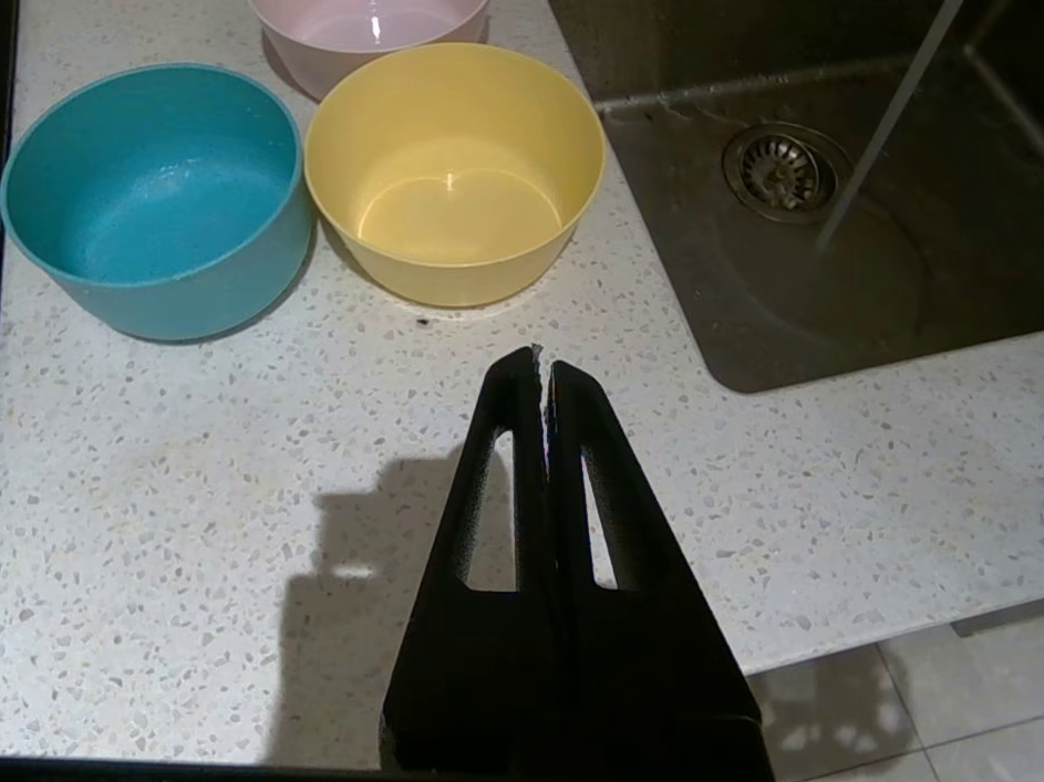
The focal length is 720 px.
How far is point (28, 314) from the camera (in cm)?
31.7
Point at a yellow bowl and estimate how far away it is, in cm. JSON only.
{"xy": [452, 171], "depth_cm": 34.0}
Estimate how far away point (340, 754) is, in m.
0.24
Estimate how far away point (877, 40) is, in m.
0.39
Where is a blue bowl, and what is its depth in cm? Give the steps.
Location: (159, 200)
Opposite edges: (131, 70), (181, 342)
Apparent span = √((181 - 131)² + (342 - 70)²) = 277 px
True span ≈ 11.7 cm
Depth = focal length × true span / apparent span = 720 × 11.7 / 277 = 30.4 cm
